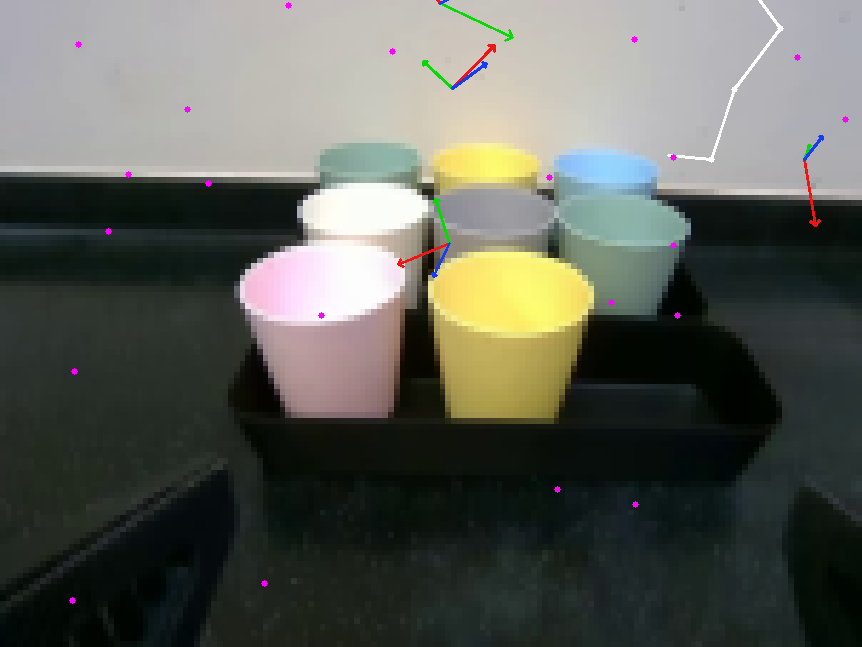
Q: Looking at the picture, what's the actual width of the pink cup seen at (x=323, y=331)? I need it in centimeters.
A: 6.6 cm
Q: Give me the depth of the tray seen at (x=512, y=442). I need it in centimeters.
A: 26.5 cm
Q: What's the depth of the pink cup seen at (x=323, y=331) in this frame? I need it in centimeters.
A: 24.5 cm
